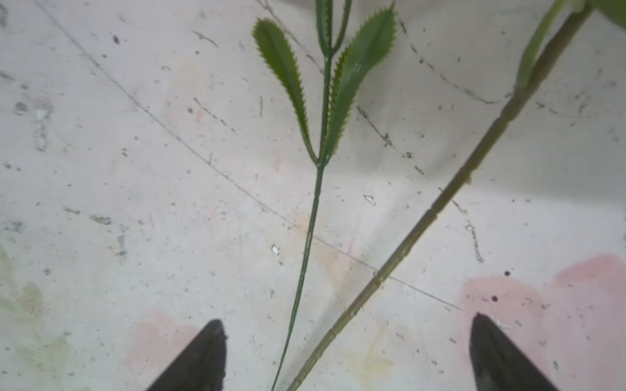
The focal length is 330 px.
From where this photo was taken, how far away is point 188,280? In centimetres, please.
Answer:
18.1 centimetres
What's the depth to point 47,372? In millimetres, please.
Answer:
232 millimetres
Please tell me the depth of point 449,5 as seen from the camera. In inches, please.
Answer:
4.2 inches
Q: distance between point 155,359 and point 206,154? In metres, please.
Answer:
0.121 metres
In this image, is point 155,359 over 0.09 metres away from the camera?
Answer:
Yes
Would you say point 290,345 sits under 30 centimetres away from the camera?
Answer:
Yes
